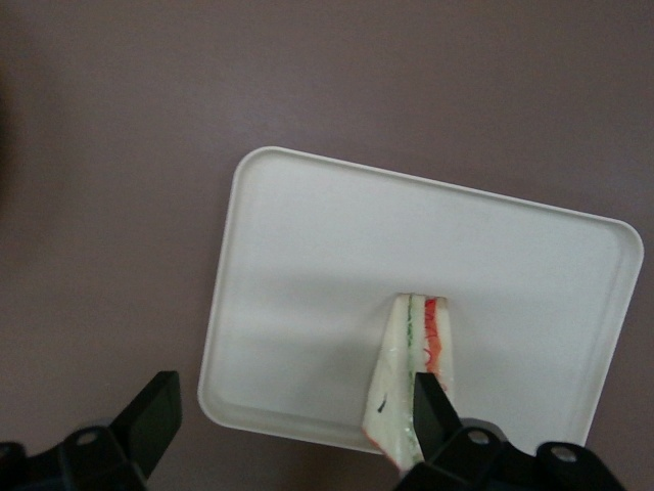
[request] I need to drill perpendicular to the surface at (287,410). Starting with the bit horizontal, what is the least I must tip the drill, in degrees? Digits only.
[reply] 90
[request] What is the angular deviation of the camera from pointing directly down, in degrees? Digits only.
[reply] 7
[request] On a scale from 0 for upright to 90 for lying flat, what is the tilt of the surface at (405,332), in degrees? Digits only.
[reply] 41
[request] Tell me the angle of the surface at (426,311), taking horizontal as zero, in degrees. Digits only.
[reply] 42
